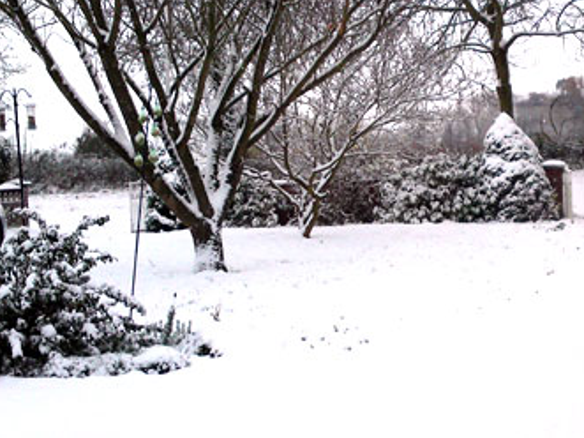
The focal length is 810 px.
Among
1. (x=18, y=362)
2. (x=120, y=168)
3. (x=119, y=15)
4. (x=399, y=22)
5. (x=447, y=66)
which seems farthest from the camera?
(x=120, y=168)

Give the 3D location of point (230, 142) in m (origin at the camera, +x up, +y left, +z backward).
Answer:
(1.24, 0.99, -13.13)

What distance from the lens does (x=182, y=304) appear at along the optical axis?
7.21 meters

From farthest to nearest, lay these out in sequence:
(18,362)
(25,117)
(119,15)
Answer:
(25,117) > (119,15) > (18,362)

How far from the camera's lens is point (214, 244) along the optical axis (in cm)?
972

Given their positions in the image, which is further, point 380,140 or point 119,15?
point 380,140

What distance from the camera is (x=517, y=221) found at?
15.1 m

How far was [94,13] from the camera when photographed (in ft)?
28.9

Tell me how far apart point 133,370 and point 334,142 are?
33.8ft

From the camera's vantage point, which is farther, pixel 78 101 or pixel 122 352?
pixel 78 101

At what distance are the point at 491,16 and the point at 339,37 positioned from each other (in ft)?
30.2

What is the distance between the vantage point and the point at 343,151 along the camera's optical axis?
41.6 ft

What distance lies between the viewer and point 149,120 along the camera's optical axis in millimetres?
9118

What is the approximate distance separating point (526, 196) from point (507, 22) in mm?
5002

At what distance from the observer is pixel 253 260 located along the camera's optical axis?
1090 centimetres

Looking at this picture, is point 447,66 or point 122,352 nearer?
point 122,352

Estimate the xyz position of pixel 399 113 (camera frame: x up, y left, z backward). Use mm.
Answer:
(1900, -1950, -14517)

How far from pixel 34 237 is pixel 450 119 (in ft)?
40.9

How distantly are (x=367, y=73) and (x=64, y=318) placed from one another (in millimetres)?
10044

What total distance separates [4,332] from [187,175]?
204 inches

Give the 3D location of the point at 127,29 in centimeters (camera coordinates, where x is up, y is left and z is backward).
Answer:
(254, 219, -1096)

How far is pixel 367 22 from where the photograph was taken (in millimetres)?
10567

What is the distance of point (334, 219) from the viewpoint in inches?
670
